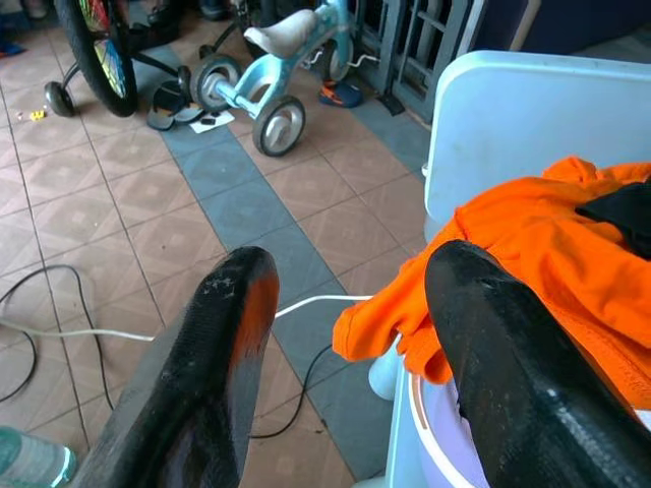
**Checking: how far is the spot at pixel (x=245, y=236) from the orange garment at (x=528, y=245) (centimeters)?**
Around 85.6 cm, point to point.

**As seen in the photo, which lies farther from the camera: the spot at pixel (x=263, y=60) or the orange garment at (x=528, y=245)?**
I think the spot at pixel (x=263, y=60).

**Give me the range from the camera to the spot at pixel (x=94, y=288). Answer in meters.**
Looks like 0.928 m.

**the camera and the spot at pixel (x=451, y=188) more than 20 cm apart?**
yes

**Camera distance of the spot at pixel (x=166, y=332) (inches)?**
I'd estimate 2.6 in.

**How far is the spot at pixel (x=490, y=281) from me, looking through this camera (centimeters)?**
7.4 cm or so.

